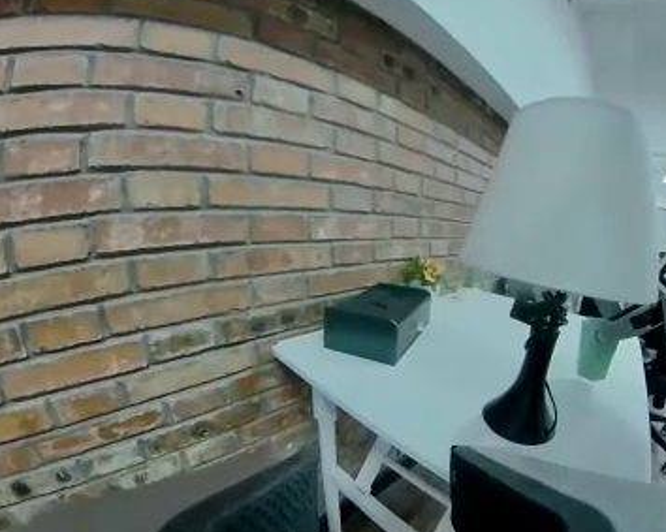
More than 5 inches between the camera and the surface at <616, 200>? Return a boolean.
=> true
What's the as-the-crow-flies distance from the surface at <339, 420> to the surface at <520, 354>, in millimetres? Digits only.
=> 491
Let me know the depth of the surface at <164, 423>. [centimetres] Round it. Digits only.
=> 43
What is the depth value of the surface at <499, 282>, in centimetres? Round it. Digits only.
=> 123
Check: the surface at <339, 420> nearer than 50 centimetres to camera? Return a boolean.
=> false
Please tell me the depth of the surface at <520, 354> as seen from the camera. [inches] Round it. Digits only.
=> 18
